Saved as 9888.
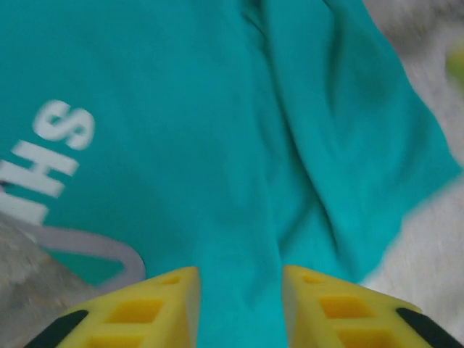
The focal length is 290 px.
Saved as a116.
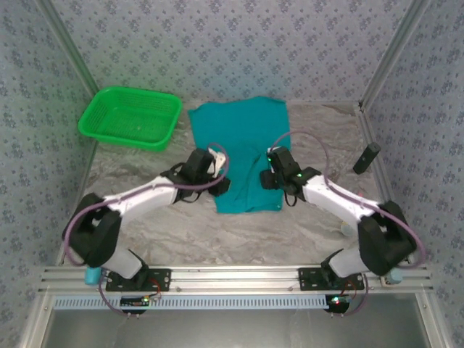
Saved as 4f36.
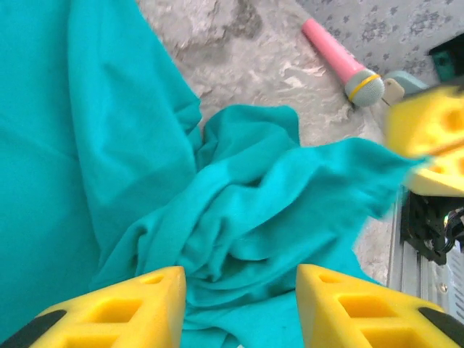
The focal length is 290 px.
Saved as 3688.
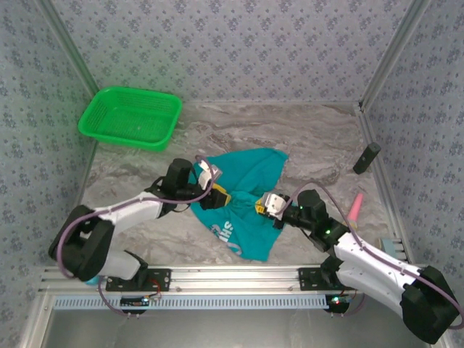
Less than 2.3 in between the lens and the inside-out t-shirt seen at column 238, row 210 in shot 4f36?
No.
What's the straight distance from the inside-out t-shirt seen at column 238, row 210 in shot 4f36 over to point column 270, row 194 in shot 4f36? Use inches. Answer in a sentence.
They're about 0.7 in apart.
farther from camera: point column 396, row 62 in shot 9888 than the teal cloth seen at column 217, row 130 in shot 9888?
Yes.
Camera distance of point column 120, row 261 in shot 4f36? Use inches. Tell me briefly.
5.6 in.
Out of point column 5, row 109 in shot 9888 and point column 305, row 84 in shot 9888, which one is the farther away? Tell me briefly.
Point column 305, row 84 in shot 9888.
